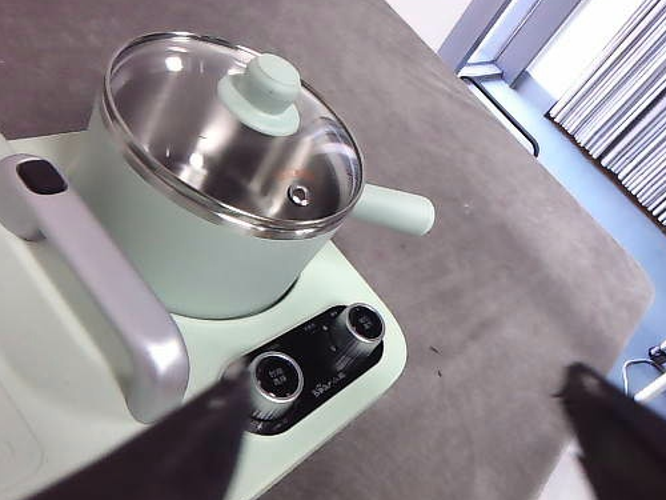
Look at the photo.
Along the camera's viewing axis, the lid @ <215, 119> is 34.3 cm out.
The scene depth at the knob @ <276, 378> is 34.8 cm.
Taking its longest dimension, the lid @ <215, 119> measures about 15.4 cm.
